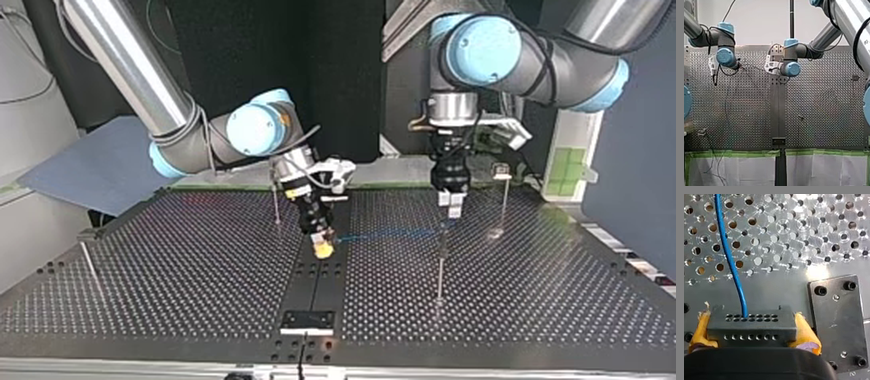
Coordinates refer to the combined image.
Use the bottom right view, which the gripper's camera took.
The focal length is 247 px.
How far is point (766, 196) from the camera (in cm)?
24.8
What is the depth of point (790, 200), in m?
0.25
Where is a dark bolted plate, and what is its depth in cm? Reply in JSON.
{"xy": [837, 318], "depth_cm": 25.8}
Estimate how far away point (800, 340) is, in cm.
11.2
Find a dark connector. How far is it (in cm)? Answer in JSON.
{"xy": [751, 326], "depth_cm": 11.1}
